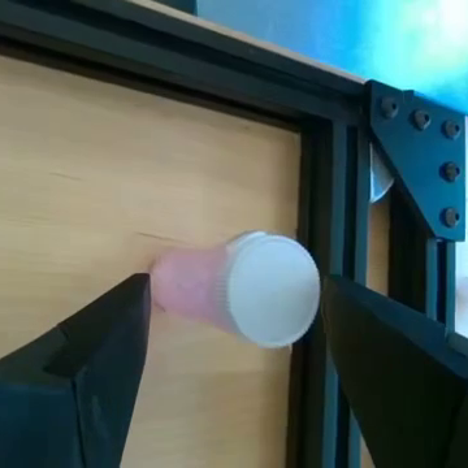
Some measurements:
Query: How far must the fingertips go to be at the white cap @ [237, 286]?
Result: About 1.3 cm
